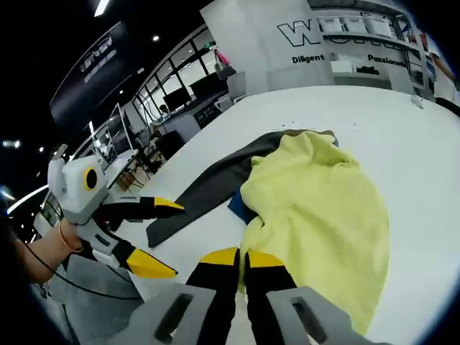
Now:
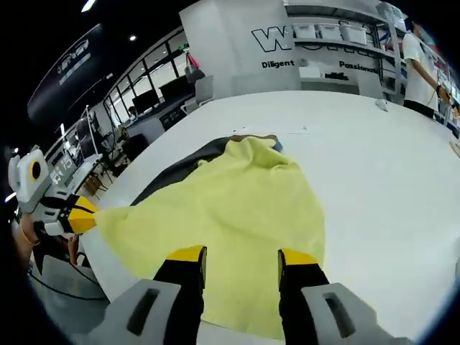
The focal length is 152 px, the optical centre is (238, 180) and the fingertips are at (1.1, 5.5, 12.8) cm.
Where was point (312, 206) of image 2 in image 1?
[377, 205]
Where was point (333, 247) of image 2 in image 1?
[397, 245]
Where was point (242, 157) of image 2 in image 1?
[300, 153]
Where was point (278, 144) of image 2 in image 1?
[336, 140]
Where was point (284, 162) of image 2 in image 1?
[345, 159]
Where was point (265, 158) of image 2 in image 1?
[327, 155]
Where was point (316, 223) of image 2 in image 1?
[382, 223]
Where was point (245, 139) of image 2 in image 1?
[303, 133]
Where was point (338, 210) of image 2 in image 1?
[398, 210]
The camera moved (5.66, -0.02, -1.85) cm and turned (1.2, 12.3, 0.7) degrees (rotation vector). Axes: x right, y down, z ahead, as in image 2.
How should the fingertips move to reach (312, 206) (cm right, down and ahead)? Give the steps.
Same point in image 1: (377, 205)
Lens distortion: too large to triangulate
Estimated depth ≈ 21.1 cm
Right of the camera ≈ 11.3 cm
Down from the camera ≈ 3.9 cm
From the fingertips = (right, down, depth) - fingertips = (11.3, 3.9, 21.1) - (1.1, 5.5, 12.8) = (10.2, -1.6, 8.3) cm
Between the fingers? no
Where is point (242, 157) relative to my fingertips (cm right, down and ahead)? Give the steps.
Same point in image 1: (300, 153)
Lens distortion: too large to triangulate
Estimated depth ≈ 34.7 cm
Right of the camera = (x - centre x) * depth / focal length = (242 - 238) * 34.7 / 152 = 0.9 cm
Down from the camera = (y - centre y) * depth / focal length = (157 - 180) * 34.7 / 152 = -5.3 cm
From the fingertips = (right, down, depth) - fingertips = (0.9, -5.3, 34.7) - (1.1, 5.5, 12.8) = (-0.2, -10.8, 21.9) cm
Between the fingers? no
